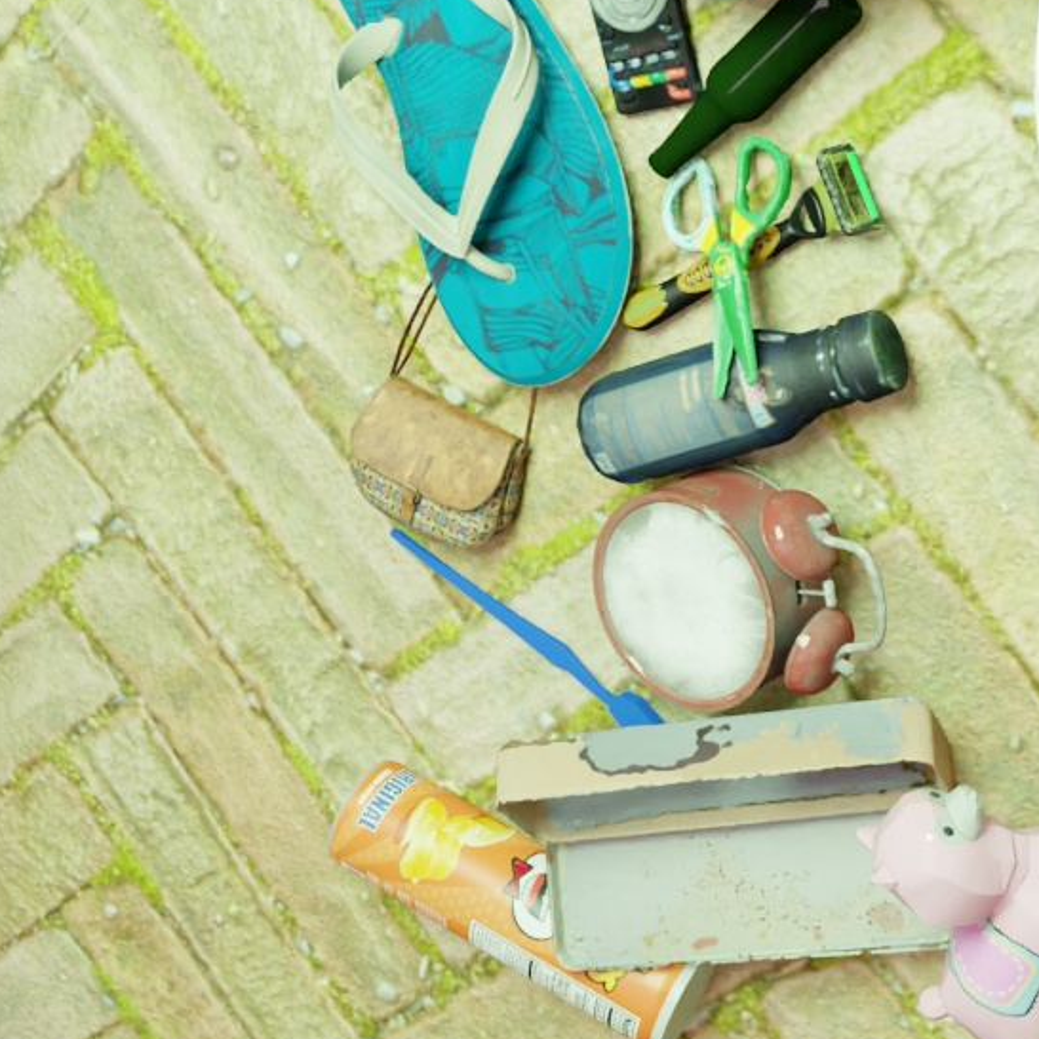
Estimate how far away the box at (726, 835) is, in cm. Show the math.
Opposite edges: (502, 812), (956, 780)
Actual size across the view: about 21.8 cm
Size in pixels = sqrt((956 - 502)^2 + (812 - 780)^2) = 455 px
Focal length: about 1750 px
Distance = focal length * actual size / size in pixels = 1750 * 21.8 / 455 = 83.8 cm
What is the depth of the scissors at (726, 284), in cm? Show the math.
Opposite edges: (758, 136), (716, 399)
Actual size across the view: about 12.3 cm
Size in pixels = sqrt((758 - 716)^2 + (399 - 136)^2) = 266 px
Distance = focal length * actual size / size in pixels = 1750 * 12.3 / 266 = 80.9 cm
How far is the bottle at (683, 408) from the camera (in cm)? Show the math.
Opposite edges: (580, 440), (905, 344)
Actual size across the view: about 15.9 cm
Size in pixels = sqrt((905 - 580)^2 + (440 - 344)^2) = 339 px
Distance = focal length * actual size / size in pixels = 1750 * 15.9 / 339 = 82.1 cm
